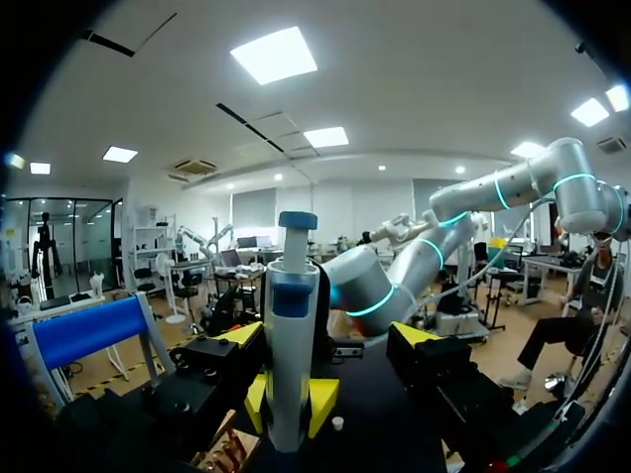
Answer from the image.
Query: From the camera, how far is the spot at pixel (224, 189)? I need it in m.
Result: roughly 5.526 m
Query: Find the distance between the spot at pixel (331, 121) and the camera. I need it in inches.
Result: roughly 100.1 in
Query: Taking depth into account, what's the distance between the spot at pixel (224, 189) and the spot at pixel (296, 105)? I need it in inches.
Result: roughly 163.1 in
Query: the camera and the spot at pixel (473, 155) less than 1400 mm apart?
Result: no
